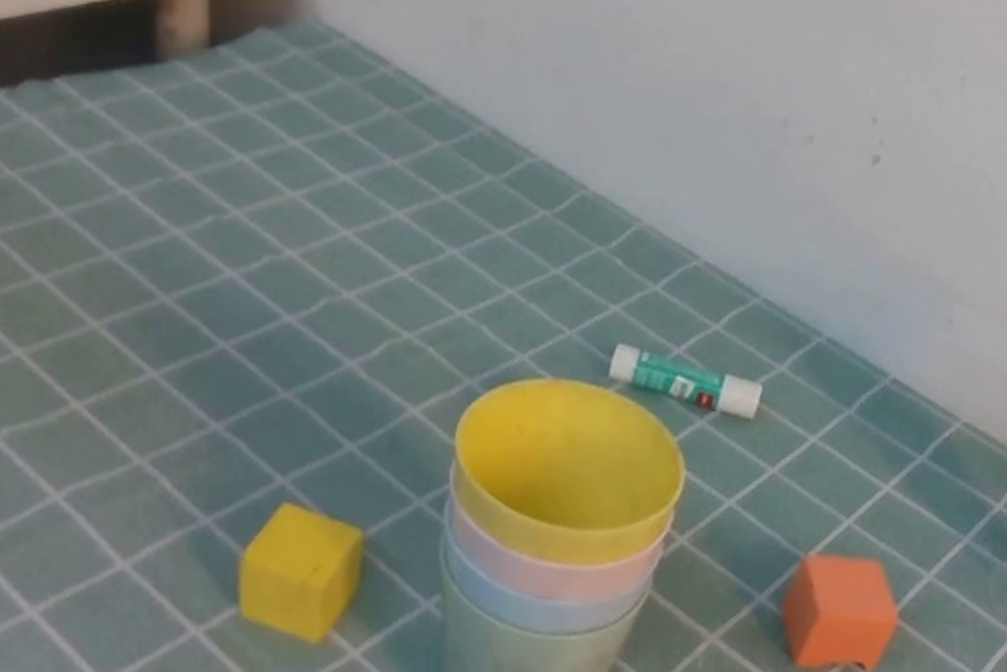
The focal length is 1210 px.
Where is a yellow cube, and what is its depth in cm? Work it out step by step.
Location: (299, 568)
Edge pixels: (279, 628), (320, 515)
Size in the image = √((320 - 279)² + (628 - 515)²) = 120 px
Real size ≈ 4.9 cm
Depth = focal length × real size / size in the image = 1210 × 4.9 / 120 = 49.4 cm
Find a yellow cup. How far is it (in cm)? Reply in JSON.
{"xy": [566, 472], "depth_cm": 44.0}
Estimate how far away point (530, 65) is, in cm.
76.6
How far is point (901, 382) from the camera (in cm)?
70.6
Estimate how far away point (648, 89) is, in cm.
71.4
